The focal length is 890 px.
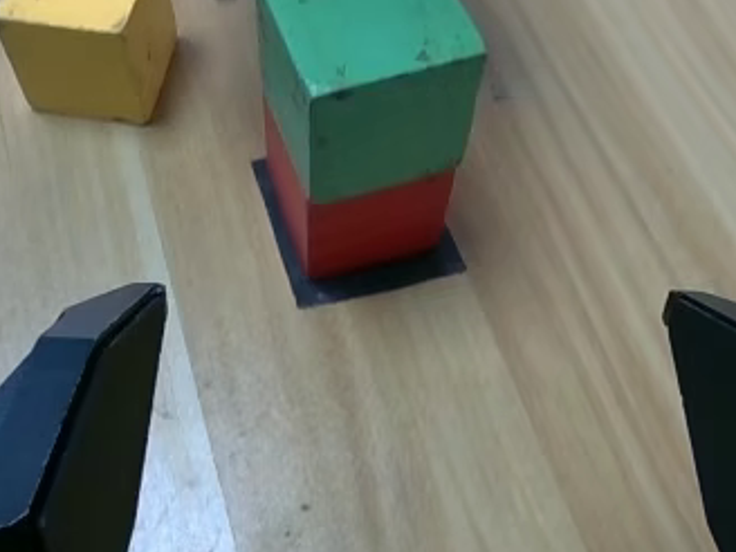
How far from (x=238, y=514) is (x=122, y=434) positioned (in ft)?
0.37

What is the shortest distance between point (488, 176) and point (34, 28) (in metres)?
0.14

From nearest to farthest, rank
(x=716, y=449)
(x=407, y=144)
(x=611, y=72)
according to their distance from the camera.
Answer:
(x=716, y=449), (x=407, y=144), (x=611, y=72)

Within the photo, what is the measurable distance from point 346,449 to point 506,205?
0.09 m

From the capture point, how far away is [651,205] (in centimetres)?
26.7

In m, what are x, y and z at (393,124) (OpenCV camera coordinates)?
(0.006, -0.033, 0.196)

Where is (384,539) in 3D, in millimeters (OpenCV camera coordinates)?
(4, 63, 212)

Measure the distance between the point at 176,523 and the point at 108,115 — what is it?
5.04 inches

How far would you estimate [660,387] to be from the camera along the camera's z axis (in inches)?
9.31

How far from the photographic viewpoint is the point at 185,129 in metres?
0.27

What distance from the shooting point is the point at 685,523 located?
21.8 cm

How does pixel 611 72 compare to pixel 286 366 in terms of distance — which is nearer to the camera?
pixel 286 366

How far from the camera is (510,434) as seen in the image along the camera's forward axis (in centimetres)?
22.8

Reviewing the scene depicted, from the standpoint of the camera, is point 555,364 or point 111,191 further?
point 111,191

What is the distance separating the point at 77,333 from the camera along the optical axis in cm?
10.3

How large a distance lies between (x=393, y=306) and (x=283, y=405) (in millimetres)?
41

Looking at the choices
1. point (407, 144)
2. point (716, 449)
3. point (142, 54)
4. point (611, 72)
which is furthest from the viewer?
point (611, 72)

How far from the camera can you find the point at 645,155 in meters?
0.28

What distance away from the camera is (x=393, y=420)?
0.23m

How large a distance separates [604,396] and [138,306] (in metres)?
0.15

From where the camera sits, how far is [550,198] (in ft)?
0.88

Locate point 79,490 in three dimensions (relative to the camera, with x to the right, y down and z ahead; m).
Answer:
(-0.029, 0.022, 0.090)

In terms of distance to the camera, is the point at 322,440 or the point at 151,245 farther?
the point at 151,245
